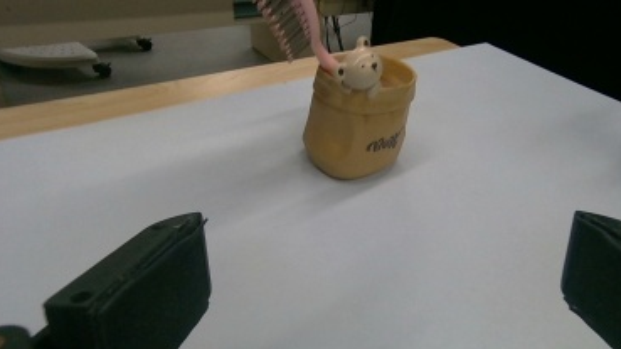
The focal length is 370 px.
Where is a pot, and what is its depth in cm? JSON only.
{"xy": [360, 127], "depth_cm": 26.5}
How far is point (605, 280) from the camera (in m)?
0.078
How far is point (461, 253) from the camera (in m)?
0.254
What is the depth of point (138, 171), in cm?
27.7
